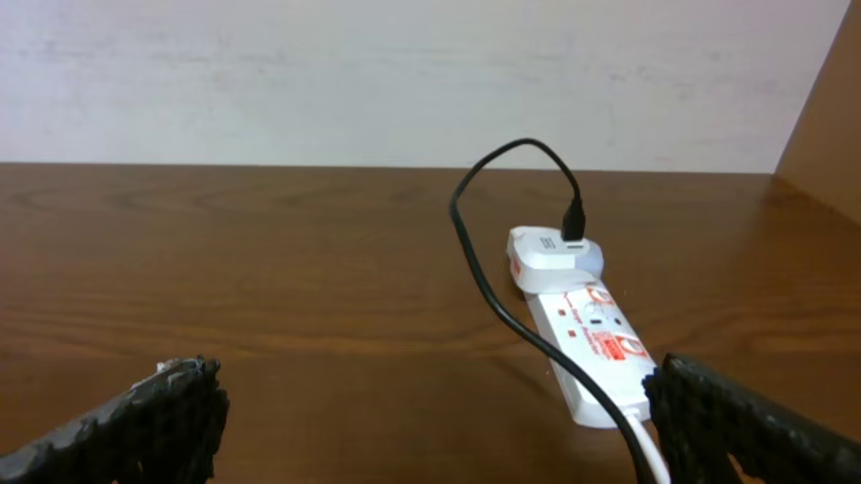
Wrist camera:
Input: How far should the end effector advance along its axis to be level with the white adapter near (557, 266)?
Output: About 22.3 cm along the axis.
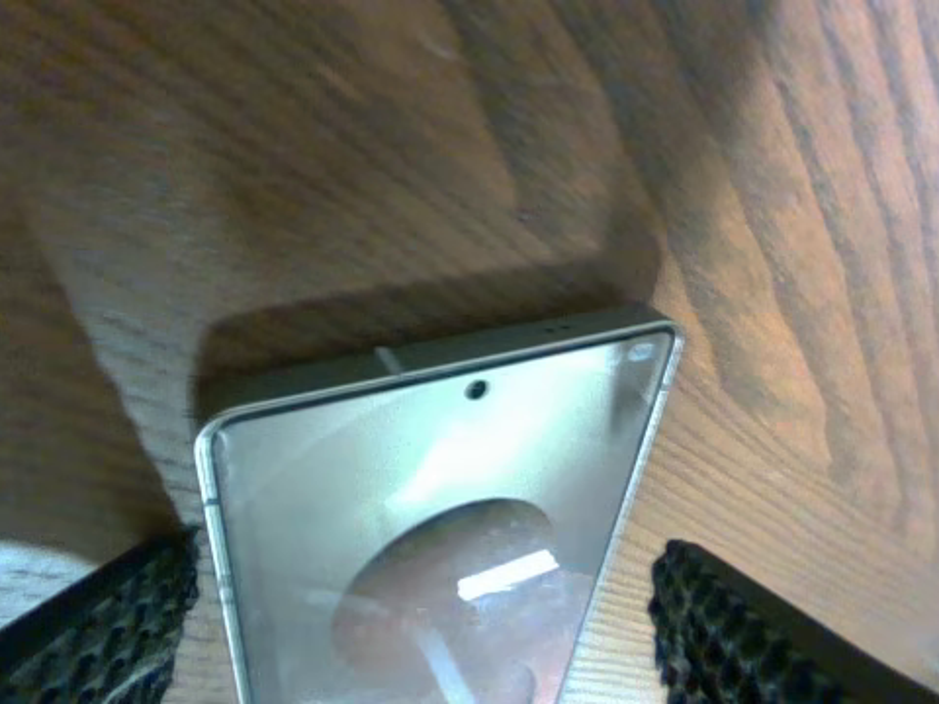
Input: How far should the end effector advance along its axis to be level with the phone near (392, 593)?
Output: About 1.0 cm along the axis.
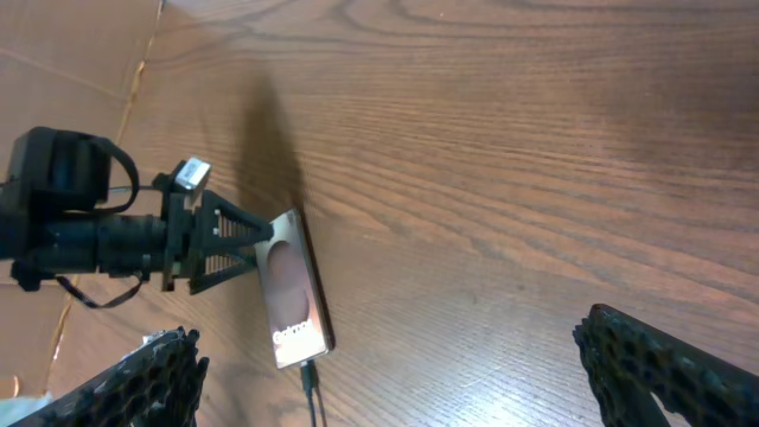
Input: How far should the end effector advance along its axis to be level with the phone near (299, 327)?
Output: About 23.8 cm along the axis.
